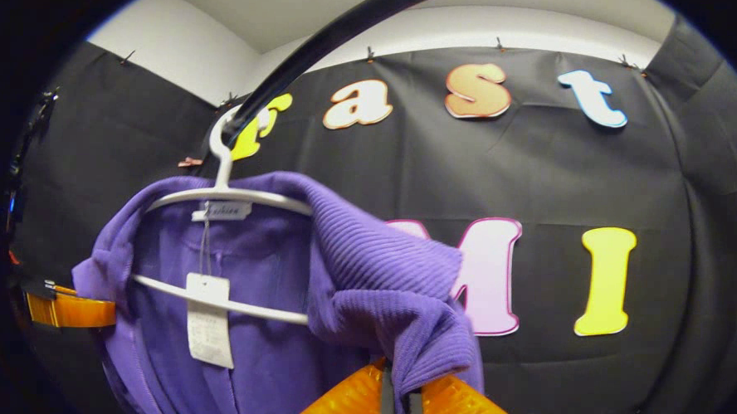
What's the depth of the spot at 350,289 in this frame?
1: 19.9 centimeters
2: 12.8 centimeters
3: 8.3 centimeters
4: 5.4 centimeters
Answer: 2: 12.8 centimeters
distance from camera to the spot at 488,90?
1: 17.0 centimeters
2: 64.8 centimeters
3: 126.7 centimeters
4: 33.2 centimeters
Answer: 2: 64.8 centimeters
Which has the larger distance to the camera, the spot at 556,215 or the spot at 384,76?
1: the spot at 384,76
2: the spot at 556,215
Answer: 1: the spot at 384,76
Find the distance between the spot at 210,358 and the camera.
1: 33.2 centimeters
2: 15.7 centimeters
Answer: 2: 15.7 centimeters
